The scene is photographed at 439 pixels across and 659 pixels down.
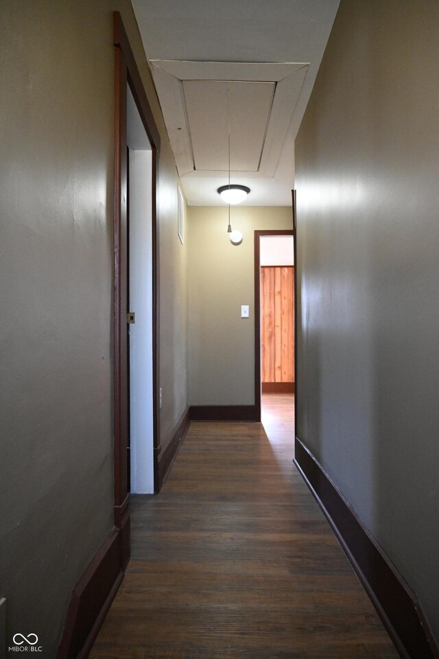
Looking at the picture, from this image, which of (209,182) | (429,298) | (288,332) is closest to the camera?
(429,298)

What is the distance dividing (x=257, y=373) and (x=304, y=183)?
2.23 metres

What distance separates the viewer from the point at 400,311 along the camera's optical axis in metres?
1.11

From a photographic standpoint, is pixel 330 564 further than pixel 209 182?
No

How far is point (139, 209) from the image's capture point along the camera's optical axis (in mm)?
2176

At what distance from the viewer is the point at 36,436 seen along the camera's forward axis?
2.69 feet

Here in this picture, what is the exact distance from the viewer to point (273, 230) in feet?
13.9

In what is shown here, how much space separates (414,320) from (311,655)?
97 centimetres

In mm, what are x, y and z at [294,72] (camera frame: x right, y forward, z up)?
(420, 2086, 1435)

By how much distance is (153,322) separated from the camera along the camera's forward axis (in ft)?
7.22

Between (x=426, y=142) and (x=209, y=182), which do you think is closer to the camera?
(x=426, y=142)

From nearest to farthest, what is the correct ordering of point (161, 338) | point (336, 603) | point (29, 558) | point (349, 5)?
point (29, 558) < point (336, 603) < point (349, 5) < point (161, 338)

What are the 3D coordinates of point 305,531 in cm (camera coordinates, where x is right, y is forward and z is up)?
(40, 172, -93)

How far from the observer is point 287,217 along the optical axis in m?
4.26

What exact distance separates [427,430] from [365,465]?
478 millimetres

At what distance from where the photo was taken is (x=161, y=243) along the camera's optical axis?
8.18 ft

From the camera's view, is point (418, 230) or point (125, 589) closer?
point (418, 230)

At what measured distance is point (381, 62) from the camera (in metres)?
1.24

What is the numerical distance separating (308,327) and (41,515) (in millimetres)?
1834

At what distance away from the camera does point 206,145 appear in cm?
289

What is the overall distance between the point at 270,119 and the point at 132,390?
2011 millimetres

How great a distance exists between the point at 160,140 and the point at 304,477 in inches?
91.5

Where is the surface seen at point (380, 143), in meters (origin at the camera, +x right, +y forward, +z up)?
(0.53, 1.24, 0.62)
